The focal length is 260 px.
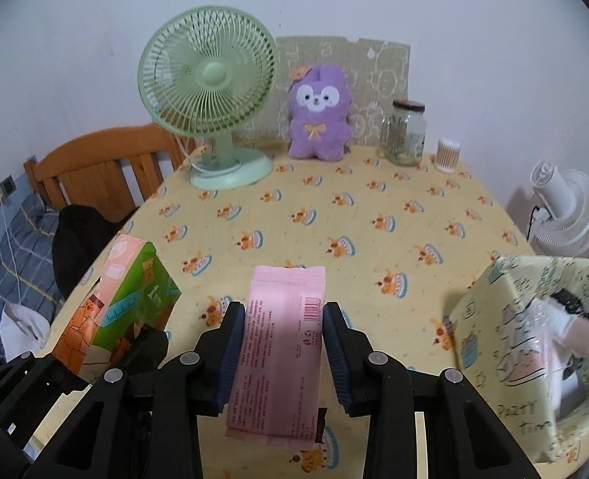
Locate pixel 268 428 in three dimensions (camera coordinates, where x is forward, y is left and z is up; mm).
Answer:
(85, 10, -78)

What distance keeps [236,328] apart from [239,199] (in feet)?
1.137

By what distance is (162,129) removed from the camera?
0.584 m

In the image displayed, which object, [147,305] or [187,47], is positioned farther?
[187,47]

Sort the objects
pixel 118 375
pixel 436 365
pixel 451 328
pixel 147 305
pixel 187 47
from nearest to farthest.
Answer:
pixel 118 375
pixel 147 305
pixel 436 365
pixel 451 328
pixel 187 47

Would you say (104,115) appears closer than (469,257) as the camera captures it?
No

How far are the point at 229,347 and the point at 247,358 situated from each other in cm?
2.4

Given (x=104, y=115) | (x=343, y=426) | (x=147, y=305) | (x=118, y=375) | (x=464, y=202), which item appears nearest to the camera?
(x=118, y=375)

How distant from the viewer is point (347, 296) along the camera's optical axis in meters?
0.260

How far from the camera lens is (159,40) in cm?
23.7

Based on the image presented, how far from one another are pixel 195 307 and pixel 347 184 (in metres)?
0.326

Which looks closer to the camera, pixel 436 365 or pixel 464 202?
pixel 436 365

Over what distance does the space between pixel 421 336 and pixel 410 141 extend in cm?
41.8

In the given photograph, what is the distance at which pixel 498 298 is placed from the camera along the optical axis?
0.140 m

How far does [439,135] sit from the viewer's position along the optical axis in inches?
21.95

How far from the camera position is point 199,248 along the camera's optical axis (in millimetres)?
325

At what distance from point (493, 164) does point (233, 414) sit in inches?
32.84

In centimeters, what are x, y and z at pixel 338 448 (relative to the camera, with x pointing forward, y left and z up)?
(14.3, -3.5, -15.5)

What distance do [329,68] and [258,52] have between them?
237mm

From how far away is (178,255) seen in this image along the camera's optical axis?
31.6cm

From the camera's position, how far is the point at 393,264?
291mm

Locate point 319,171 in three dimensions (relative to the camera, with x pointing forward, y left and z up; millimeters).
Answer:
(494, -50, 134)

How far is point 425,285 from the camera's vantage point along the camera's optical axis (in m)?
0.263
